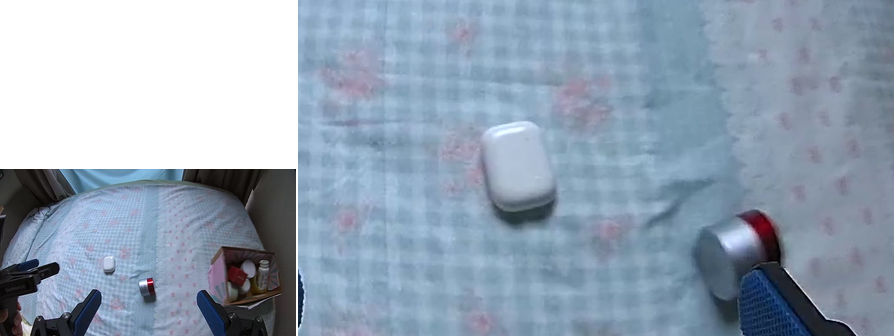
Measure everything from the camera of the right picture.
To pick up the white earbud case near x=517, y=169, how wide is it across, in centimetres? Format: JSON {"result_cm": 4.4}
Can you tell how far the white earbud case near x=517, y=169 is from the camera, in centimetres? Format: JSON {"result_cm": 33.5}
